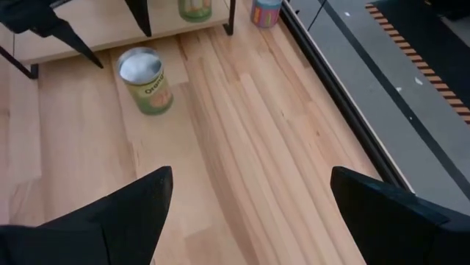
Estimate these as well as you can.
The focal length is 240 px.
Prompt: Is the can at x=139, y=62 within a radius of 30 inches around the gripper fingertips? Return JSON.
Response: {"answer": true}

